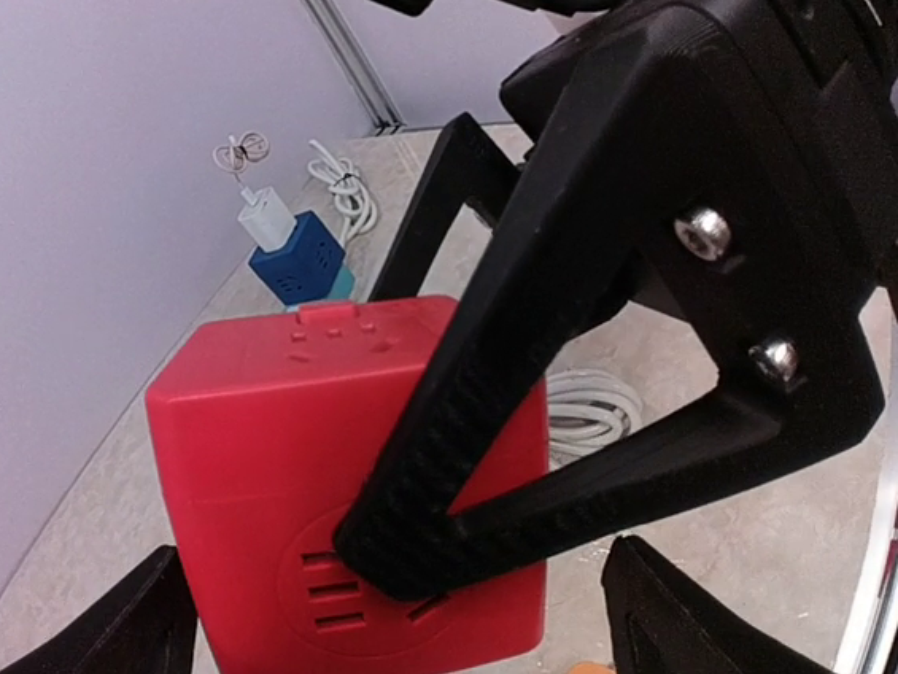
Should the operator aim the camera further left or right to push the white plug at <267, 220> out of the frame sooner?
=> right
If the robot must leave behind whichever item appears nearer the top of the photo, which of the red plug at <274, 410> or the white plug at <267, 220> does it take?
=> the red plug
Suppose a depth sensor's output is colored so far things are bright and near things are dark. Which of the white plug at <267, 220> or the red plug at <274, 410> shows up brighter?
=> the white plug
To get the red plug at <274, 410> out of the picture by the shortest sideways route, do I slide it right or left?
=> left
